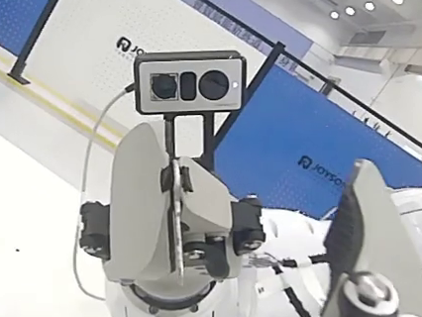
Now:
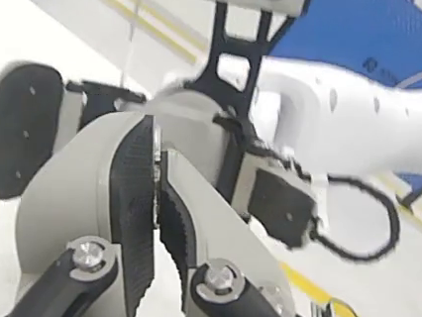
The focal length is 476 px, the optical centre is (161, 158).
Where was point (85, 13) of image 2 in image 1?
[32, 122]
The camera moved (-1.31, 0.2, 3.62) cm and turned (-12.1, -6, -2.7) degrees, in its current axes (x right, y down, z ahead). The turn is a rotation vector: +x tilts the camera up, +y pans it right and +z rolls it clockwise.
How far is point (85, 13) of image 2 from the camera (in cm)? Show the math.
Match in image 1: (32, 122)
Lens distortion: small
Corrected for the turn = (32, 122) rotated by (12.1, 6, 2.7) degrees = (85, 15)
Shift in y = 15 − 13 = 2 px, too small to triangulate
Depth ≈ 273.5 cm
